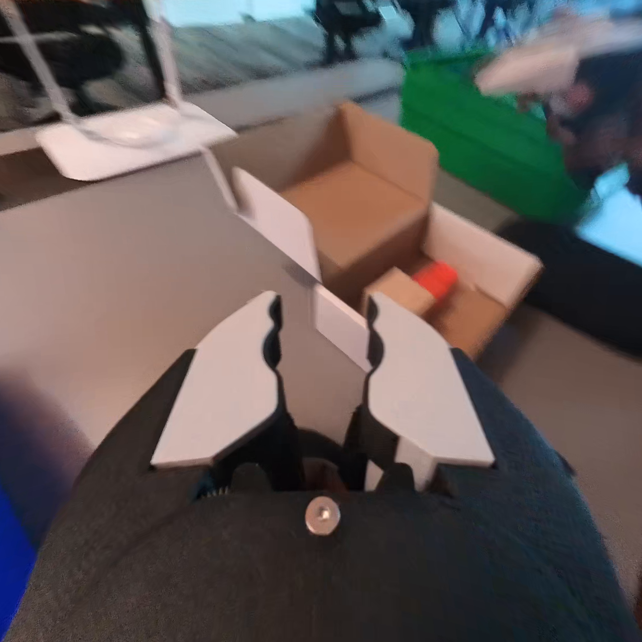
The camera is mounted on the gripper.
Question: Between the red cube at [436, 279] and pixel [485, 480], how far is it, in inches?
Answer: 8.7

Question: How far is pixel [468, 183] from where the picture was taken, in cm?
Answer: 39.9

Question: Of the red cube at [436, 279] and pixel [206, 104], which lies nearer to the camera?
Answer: red cube at [436, 279]

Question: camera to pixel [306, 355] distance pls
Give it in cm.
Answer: 23.3

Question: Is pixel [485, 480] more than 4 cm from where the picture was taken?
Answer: yes

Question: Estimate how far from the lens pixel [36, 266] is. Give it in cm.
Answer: 26.9

